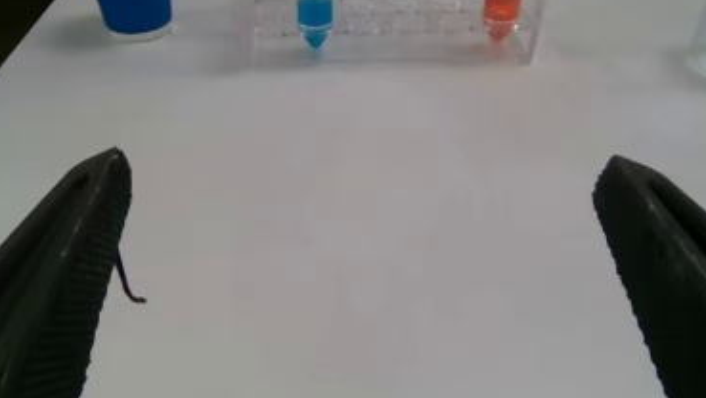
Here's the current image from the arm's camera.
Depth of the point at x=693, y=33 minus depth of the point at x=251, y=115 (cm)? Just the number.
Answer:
11.0
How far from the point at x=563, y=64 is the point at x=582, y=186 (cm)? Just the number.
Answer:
15.7
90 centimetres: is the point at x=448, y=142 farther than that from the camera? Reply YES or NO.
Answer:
NO
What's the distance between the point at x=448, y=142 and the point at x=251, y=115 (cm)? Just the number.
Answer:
14.0
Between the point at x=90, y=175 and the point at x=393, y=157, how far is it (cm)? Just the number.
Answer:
31.6
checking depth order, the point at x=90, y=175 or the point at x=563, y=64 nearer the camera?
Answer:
point at x=90, y=175
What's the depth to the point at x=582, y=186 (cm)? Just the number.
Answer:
38.9
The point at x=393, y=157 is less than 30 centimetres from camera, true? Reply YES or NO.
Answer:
NO
